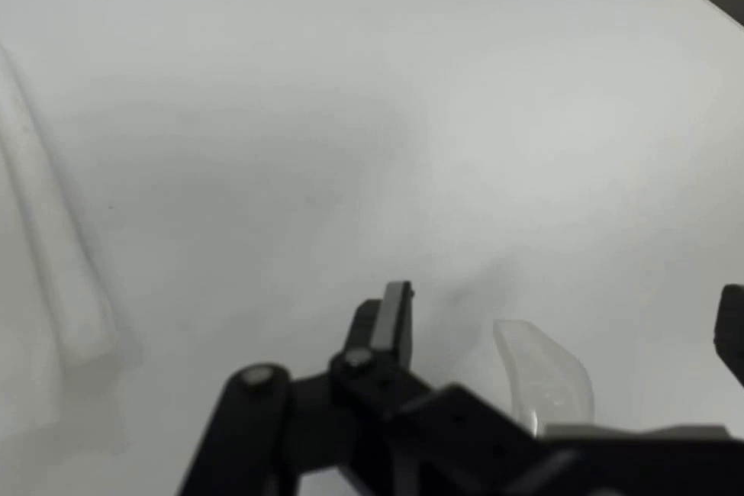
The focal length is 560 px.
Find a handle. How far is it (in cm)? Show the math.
Pixel: (554, 384)
Edge pixels: (509, 382), (581, 363)
Size in the image = √((581 - 509)² + (382 - 363)²) = 74 px
Real size ≈ 3.8 cm
Depth = focal length · real size / size in the image = 560 · 3.8 / 74 = 28.8 cm
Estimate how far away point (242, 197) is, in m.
0.258
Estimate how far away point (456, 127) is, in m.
0.274
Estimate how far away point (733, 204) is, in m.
0.291
